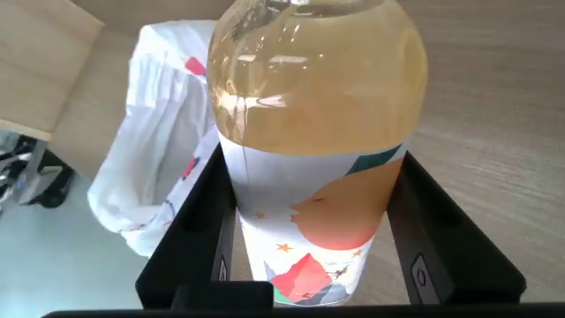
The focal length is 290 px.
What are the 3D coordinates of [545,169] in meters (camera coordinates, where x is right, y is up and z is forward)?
(0.231, -0.009, 0.247)

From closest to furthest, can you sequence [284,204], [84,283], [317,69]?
[317,69] < [284,204] < [84,283]

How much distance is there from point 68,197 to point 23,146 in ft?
1.463

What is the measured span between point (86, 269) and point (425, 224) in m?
1.984

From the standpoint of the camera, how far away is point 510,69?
0.926 ft

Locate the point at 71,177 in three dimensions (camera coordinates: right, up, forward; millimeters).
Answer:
(-1405, -124, 1903)

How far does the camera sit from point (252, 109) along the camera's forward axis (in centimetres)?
7.4

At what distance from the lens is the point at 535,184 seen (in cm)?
24.7

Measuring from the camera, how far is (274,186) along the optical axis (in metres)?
0.085

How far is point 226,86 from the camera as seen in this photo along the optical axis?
0.076 m

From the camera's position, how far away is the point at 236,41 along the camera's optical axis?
0.252 feet

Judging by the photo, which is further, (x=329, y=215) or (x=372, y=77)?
(x=329, y=215)

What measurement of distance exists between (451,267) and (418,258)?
1.5 centimetres

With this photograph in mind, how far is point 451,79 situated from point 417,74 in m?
0.279

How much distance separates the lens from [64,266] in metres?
1.687

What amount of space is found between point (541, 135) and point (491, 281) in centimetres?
27.1

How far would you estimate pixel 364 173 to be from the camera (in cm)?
8.2

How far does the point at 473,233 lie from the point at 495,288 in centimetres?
1.5

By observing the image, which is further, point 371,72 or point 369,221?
point 369,221

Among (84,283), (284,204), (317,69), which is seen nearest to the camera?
(317,69)

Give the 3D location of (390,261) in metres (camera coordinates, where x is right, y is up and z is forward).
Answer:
(0.108, -0.101, 0.280)

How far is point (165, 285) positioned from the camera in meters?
0.068

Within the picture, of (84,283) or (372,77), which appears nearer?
(372,77)
